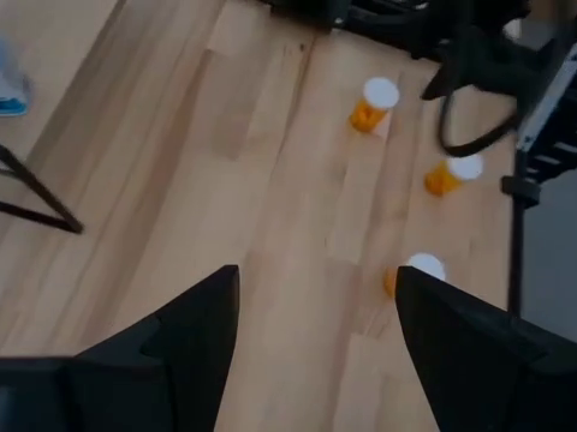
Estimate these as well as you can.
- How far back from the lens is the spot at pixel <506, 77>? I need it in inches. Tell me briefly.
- Estimated at 11.1 inches.
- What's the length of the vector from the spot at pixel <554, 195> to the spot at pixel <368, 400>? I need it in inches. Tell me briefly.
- 64.4 inches or so.
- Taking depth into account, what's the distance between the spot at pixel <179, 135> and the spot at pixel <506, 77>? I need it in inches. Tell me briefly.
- 14.2 inches
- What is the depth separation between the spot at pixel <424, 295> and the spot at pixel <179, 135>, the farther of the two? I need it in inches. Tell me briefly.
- Approximately 15.8 inches.
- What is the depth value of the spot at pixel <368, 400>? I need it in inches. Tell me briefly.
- About 16.9 inches from the camera.
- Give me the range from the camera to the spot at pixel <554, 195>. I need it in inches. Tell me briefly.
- The camera is 65.0 inches from the spot at pixel <554, 195>.
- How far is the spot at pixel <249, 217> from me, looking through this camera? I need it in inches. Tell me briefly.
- About 18.6 inches.
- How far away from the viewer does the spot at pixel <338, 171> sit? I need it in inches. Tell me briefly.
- 20.3 inches.
